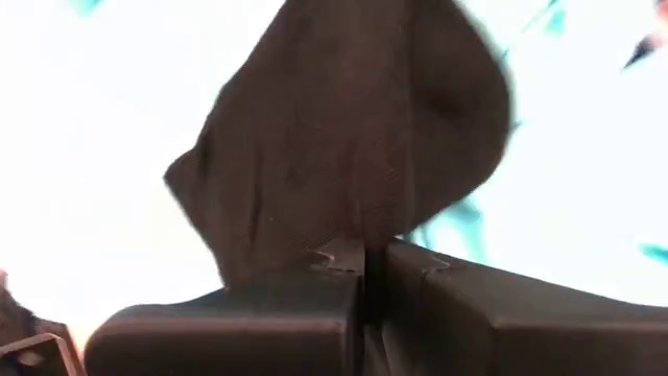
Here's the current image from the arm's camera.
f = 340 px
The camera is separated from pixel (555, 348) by 37 millimetres.
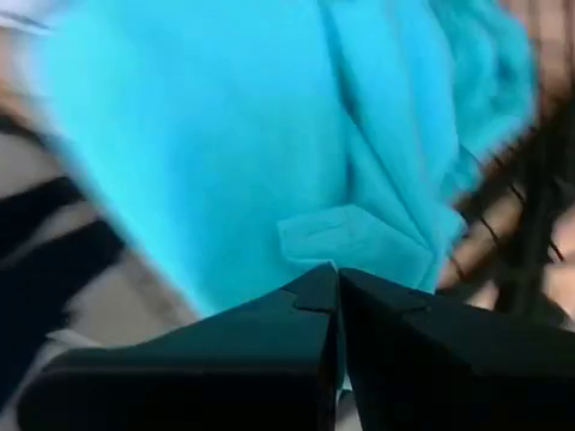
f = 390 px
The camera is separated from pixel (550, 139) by 284 millimetres.
